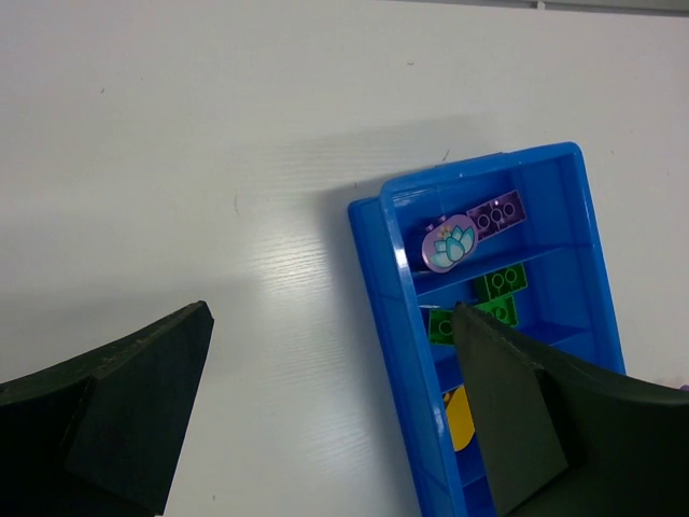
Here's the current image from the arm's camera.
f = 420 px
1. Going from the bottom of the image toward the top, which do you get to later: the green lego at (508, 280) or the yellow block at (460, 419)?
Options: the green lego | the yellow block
the green lego
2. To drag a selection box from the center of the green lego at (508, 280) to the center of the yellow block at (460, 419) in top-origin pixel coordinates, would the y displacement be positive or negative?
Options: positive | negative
positive
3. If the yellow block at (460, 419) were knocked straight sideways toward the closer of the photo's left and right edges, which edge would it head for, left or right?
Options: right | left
right
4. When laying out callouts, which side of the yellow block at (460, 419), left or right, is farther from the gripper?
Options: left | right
right
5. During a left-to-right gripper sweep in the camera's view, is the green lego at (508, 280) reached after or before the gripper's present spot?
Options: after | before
after
